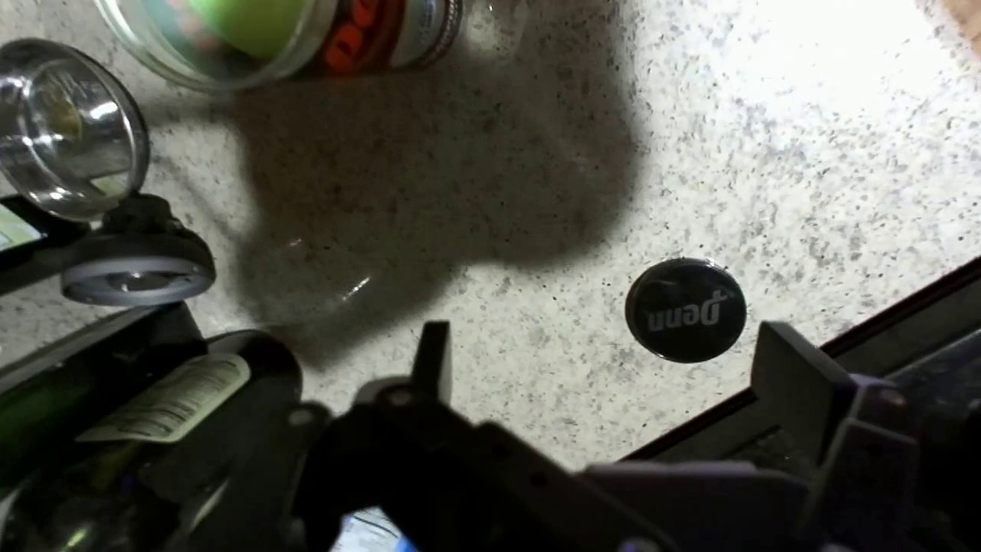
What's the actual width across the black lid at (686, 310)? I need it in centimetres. 8.0cm
